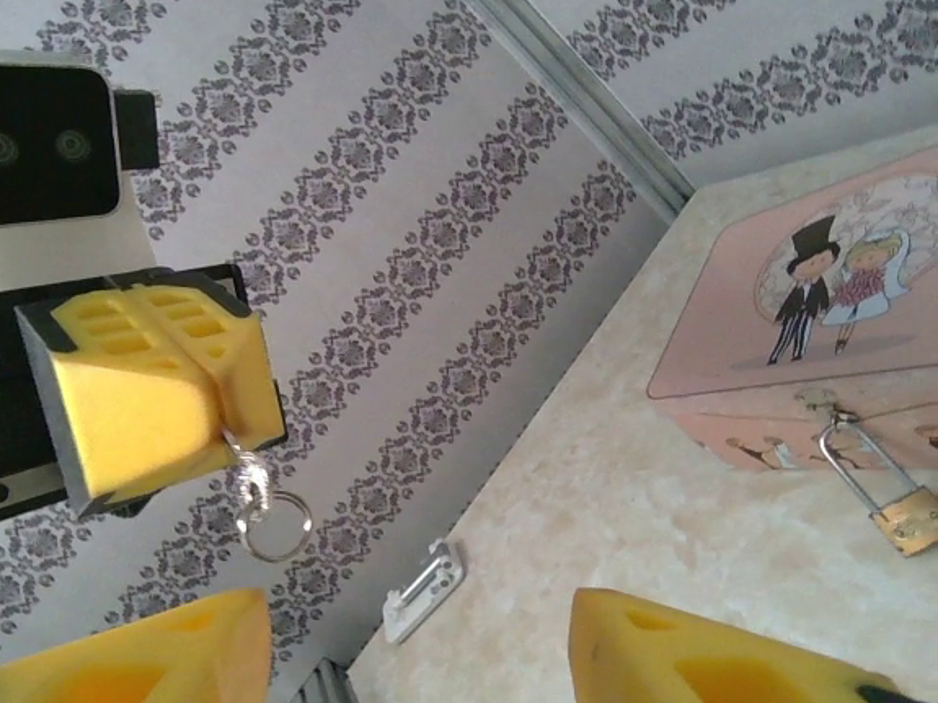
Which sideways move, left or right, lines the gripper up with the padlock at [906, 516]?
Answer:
Right.
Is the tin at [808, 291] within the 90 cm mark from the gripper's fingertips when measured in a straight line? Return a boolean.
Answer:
True
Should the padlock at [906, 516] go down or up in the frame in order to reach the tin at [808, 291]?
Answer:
Up.
